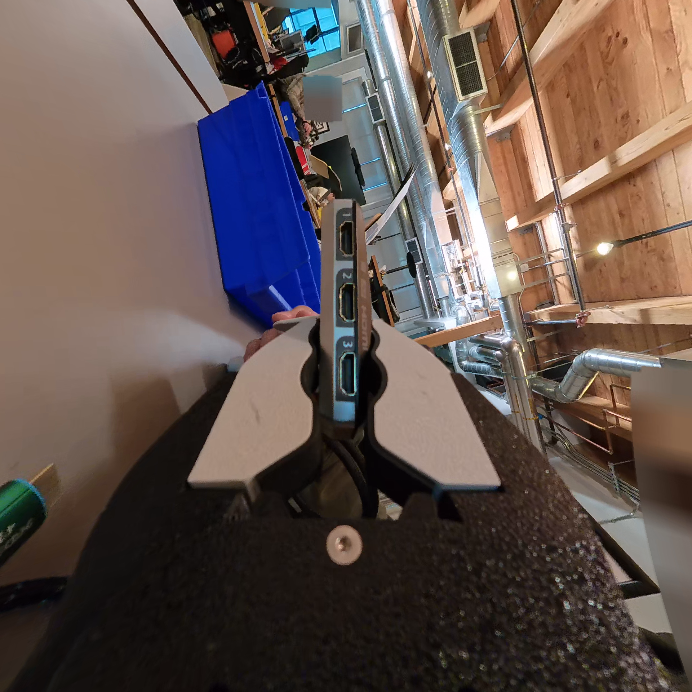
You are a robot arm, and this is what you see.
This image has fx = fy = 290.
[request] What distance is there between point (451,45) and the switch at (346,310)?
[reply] About 454 centimetres
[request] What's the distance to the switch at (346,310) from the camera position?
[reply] About 11 centimetres
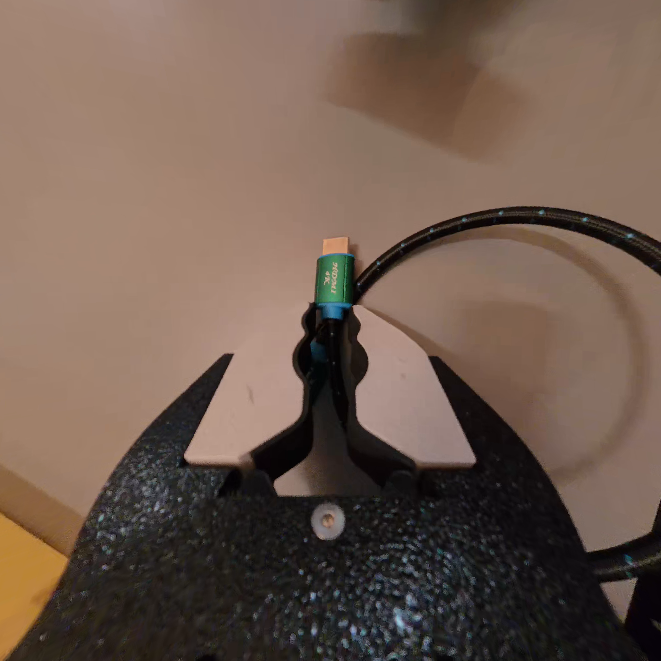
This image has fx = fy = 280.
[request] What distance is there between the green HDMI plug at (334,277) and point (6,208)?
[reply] About 23 centimetres
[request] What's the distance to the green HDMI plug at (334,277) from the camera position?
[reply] About 14 centimetres
